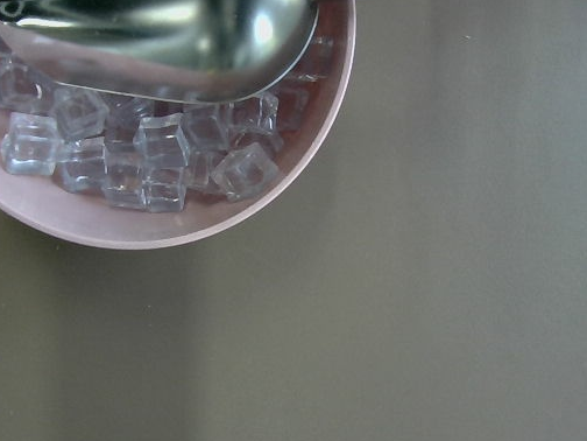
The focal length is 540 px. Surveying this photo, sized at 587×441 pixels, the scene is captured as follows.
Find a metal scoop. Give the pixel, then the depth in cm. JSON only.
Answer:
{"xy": [161, 21], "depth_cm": 23.5}

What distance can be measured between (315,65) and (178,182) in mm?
94

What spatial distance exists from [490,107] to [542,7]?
0.232ft

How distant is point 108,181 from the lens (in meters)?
0.287

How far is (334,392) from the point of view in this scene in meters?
0.347

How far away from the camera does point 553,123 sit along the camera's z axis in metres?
0.343

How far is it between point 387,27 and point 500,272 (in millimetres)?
172

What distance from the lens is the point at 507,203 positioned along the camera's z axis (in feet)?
1.130

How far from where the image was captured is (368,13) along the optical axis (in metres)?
0.338

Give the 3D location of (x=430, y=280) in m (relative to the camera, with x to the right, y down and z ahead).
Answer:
(0.088, 0.039, 0.345)

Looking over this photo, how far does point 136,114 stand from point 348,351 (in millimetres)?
193

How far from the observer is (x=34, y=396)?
343 mm

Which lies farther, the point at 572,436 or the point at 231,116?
the point at 572,436

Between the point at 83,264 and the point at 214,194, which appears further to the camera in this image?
the point at 83,264

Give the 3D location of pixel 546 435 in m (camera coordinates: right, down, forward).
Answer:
(0.167, 0.142, 0.351)

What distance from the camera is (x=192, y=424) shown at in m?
0.346

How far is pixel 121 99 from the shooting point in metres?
0.275

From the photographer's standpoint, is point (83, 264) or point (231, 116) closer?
point (231, 116)
